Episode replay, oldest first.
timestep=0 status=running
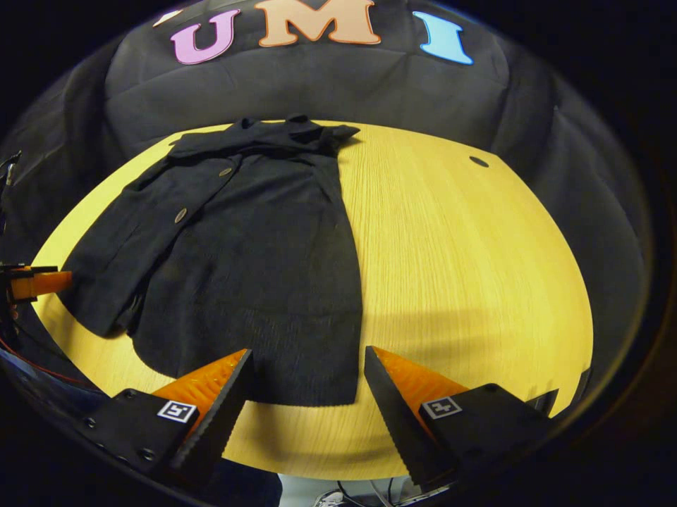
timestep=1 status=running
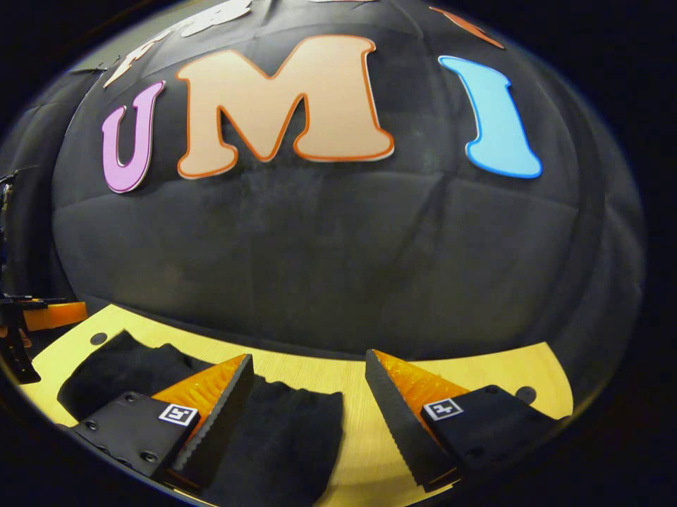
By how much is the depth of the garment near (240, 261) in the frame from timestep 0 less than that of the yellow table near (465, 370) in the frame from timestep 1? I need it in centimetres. 11.7 centimetres
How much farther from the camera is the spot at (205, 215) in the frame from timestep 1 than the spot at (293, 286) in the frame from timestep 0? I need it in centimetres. 17.0 centimetres
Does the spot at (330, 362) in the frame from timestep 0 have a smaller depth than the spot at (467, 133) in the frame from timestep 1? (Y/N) Y
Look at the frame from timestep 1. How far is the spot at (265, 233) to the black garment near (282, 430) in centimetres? Around 30.4 centimetres
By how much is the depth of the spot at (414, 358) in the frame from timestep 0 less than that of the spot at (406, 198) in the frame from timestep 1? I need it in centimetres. 17.8 centimetres
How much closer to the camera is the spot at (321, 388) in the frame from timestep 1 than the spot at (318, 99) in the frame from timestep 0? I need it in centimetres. 28.7 centimetres
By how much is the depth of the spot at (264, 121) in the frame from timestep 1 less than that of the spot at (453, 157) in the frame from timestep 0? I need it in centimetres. 15.3 centimetres
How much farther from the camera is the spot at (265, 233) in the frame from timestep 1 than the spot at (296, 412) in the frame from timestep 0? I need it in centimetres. 23.4 centimetres
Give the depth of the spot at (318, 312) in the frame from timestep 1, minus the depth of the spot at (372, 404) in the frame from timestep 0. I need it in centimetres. 26.0 centimetres
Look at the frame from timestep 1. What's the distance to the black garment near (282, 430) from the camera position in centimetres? Around 17.3 centimetres
